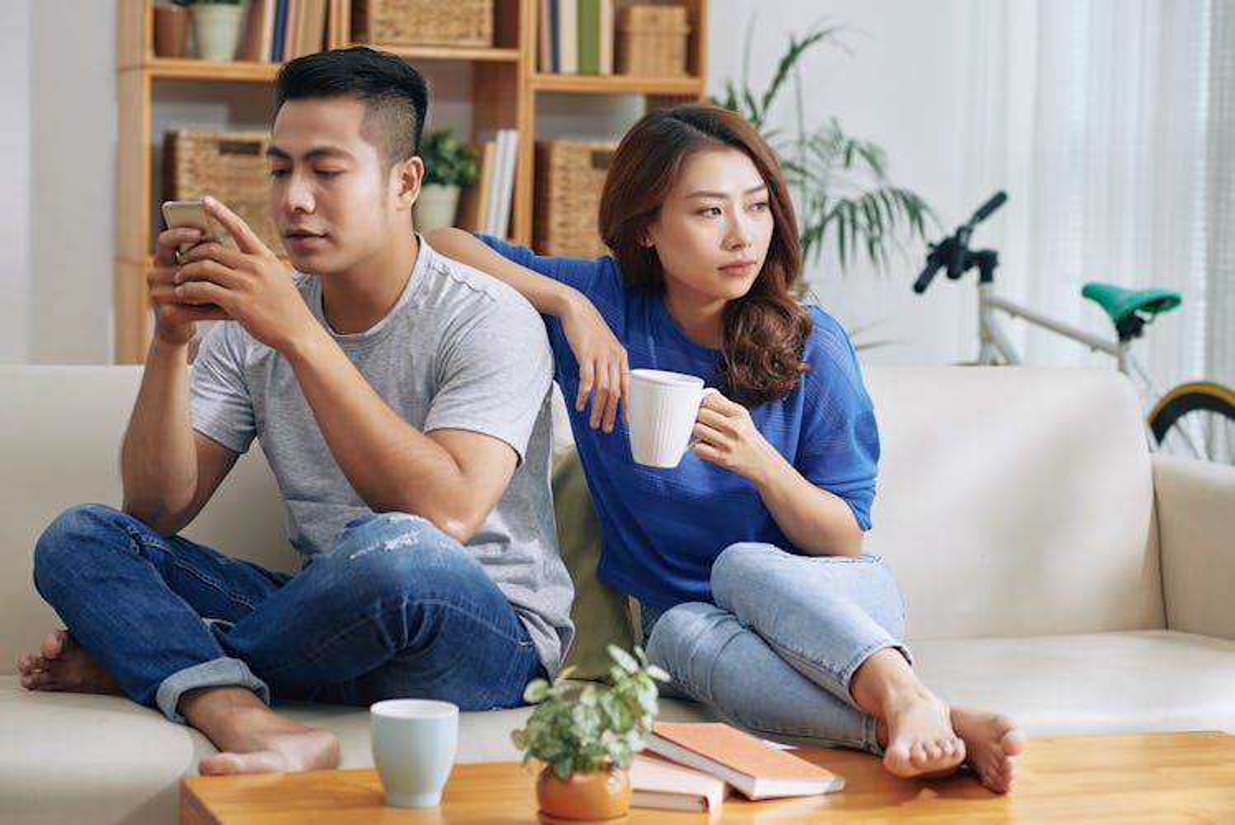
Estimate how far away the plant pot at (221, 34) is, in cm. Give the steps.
Endpoints: (217, 2), (217, 61)
Physical size ≈ 13.2 cm
Size in pixels = 61 - 2 = 59 px
Focal length ≈ 1760 px
Depth = focal length * physical size / size in pixels = 1760 * 13.2 / 59 = 393.8 cm
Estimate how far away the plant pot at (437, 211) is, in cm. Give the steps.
Endpoints: (436, 183), (436, 229)
Physical size ≈ 11.0 cm
Size in pixels = 229 - 183 = 46 px
Depth = focal length * physical size / size in pixels = 1760 * 11.0 / 46 = 420.9 cm
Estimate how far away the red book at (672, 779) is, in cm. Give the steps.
Endpoints: (630, 780), (727, 789)
Physical size ≈ 8.3 cm
Size in pixels = sqrt((727 - 630)^2 + (789 - 780)^2) = 97 px
Depth = focal length * physical size / size in pixels = 1760 * 8.3 / 97 = 150.6 cm
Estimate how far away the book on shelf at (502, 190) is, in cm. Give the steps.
Endpoints: (506, 129), (492, 235)
Physical size ≈ 25.4 cm
Size in pixels = sqrt((506 - 492)^2 + (235 - 129)^2) = 107 px
Depth = focal length * physical size / size in pixels = 1760 * 25.4 / 107 = 417.8 cm
